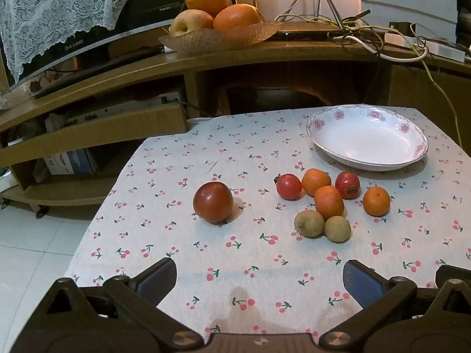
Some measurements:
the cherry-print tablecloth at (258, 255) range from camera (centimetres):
24.4
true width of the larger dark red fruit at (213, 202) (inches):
1.8
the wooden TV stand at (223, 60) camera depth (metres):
0.403
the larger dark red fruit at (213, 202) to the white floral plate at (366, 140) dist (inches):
10.3
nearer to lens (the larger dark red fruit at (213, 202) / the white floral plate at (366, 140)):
larger dark red fruit
